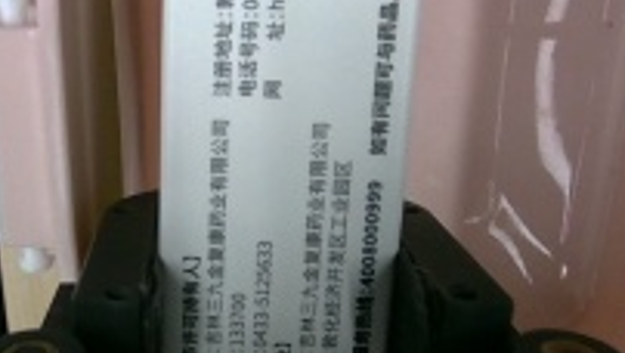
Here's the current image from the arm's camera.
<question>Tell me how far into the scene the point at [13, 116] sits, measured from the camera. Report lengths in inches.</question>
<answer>3.5in</answer>
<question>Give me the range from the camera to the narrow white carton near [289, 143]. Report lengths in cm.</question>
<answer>8.1cm</answer>
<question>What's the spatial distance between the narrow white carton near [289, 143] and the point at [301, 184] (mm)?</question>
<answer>5mm</answer>
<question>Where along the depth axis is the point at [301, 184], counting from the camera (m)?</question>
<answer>0.082m</answer>
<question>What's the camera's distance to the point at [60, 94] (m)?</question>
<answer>0.087m</answer>
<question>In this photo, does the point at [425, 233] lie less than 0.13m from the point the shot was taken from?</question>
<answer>yes</answer>
